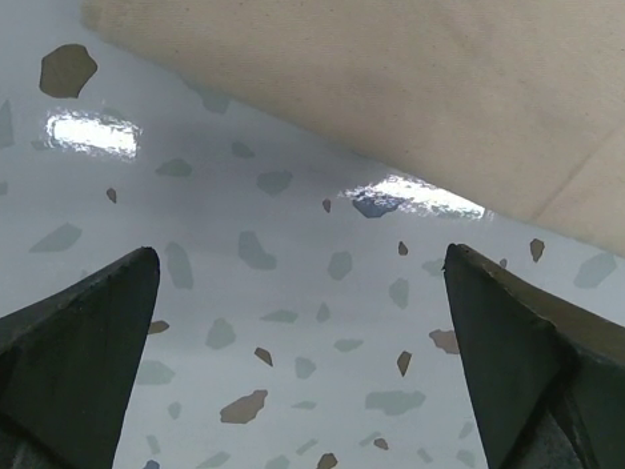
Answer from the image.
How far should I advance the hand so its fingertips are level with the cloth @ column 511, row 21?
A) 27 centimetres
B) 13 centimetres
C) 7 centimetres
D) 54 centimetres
C) 7 centimetres
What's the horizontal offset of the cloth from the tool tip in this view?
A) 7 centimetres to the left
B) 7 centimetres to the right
B) 7 centimetres to the right
